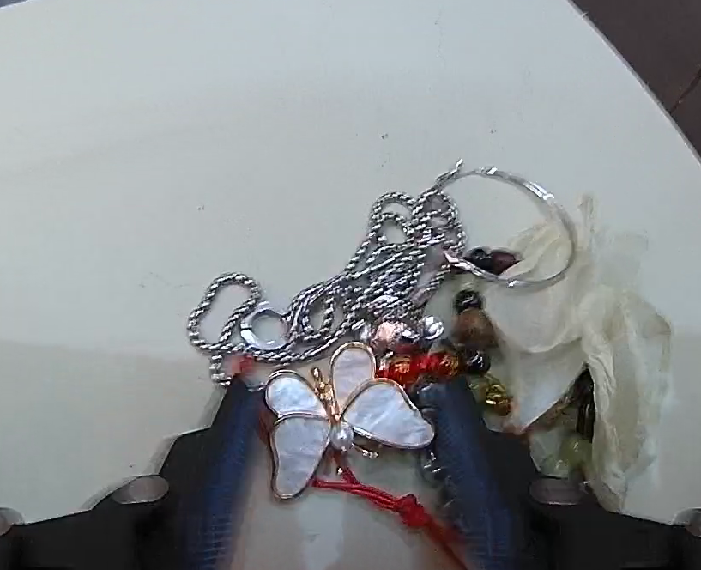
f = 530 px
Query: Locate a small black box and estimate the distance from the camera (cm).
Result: I can't see the small black box here.
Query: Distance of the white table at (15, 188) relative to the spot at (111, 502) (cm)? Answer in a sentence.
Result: That's roughly 11.1cm.
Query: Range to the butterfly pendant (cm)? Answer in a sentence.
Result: It's roughly 12.5cm from the lens.
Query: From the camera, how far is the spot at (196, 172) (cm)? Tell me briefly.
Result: Estimated at 15.2cm.
